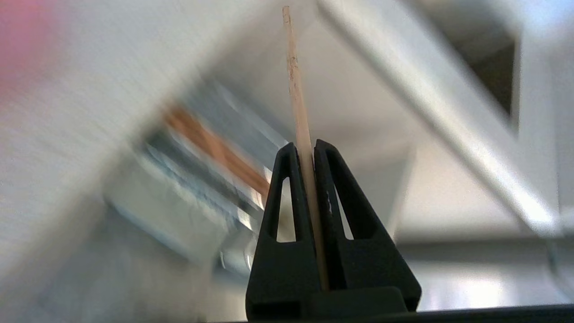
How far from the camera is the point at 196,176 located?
54.2 centimetres

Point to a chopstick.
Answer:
(296, 85)

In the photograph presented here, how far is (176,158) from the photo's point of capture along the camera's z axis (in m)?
0.53

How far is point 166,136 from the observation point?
1.710ft

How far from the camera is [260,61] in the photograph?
0.60 m

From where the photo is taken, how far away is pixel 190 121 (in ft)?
1.72
